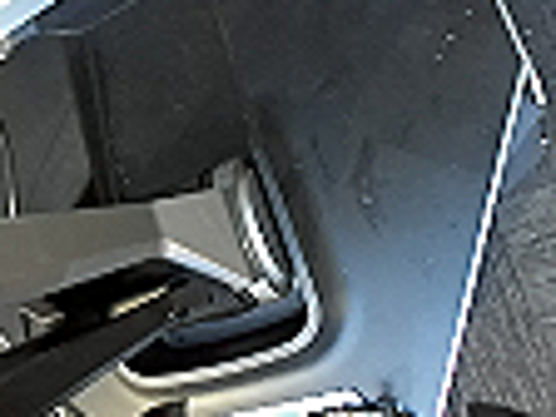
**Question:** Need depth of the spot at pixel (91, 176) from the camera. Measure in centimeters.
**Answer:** 47.2 cm

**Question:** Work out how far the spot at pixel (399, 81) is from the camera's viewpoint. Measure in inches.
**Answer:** 15.3 in

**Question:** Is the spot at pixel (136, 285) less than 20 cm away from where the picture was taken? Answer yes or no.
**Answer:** No

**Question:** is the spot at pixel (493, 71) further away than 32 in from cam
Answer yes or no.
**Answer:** No

